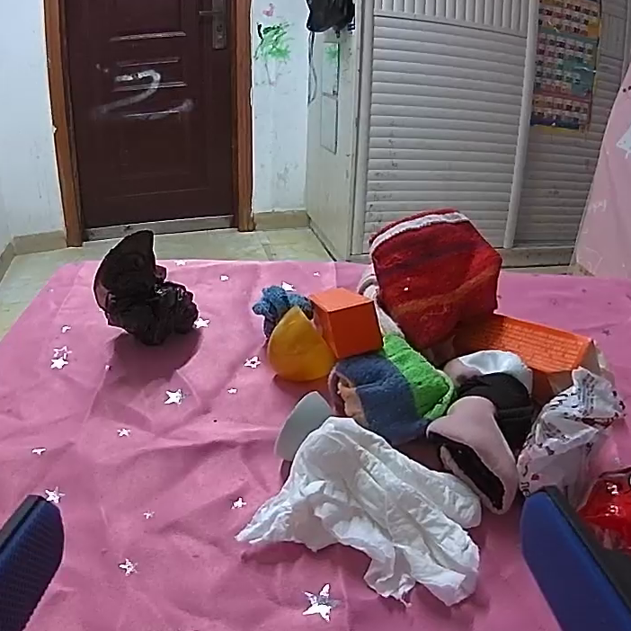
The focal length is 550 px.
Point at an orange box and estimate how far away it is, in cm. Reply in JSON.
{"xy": [346, 317], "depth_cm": 26.3}
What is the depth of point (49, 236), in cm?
243.5
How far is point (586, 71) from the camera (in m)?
1.954
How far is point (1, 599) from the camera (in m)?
0.080
